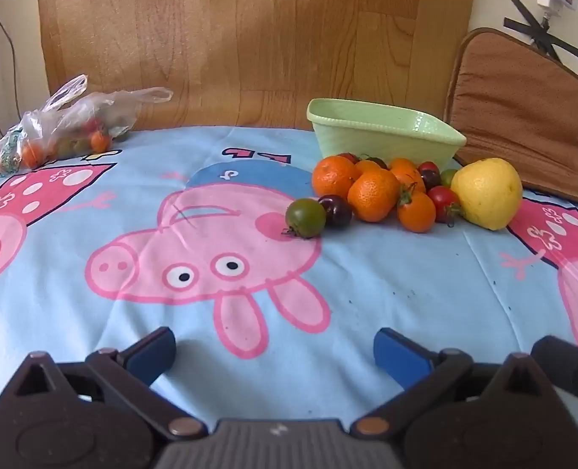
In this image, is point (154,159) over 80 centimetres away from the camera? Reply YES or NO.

NO

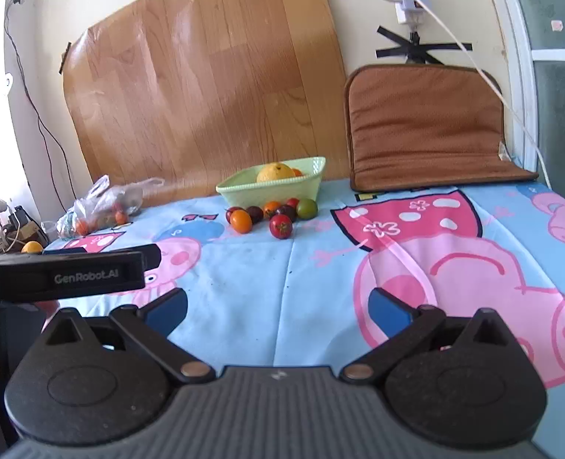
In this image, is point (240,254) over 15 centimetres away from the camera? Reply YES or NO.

YES

